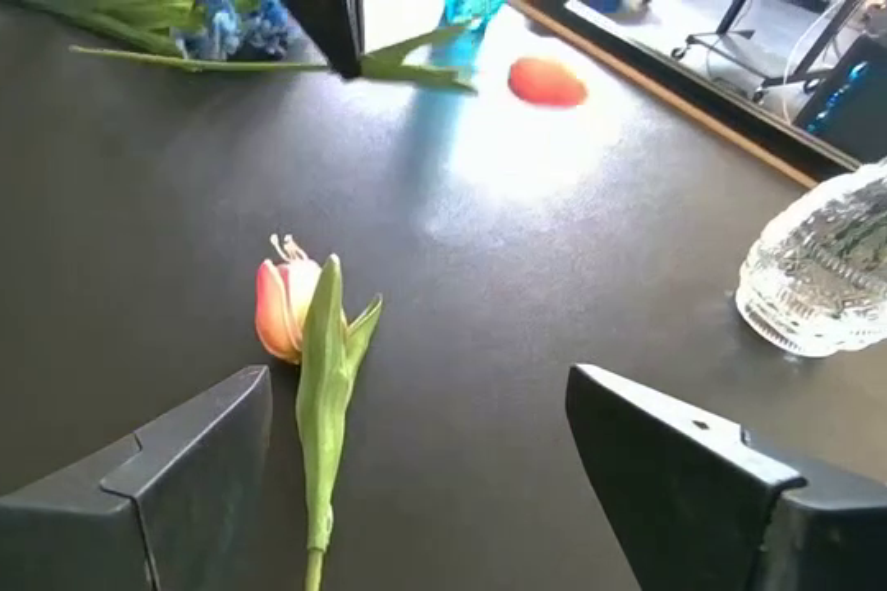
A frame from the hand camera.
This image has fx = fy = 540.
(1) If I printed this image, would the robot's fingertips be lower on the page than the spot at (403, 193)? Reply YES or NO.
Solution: YES
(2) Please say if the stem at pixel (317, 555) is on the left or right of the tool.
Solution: left
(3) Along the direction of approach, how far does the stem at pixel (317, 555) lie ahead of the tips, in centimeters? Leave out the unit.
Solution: 4.3
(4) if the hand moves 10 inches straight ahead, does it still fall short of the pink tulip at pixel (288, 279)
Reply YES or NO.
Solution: NO
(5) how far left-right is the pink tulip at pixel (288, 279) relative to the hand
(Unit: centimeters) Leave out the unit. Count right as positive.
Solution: -4.8
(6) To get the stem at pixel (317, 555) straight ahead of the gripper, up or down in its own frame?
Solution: down
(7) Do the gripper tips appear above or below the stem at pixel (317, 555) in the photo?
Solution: above
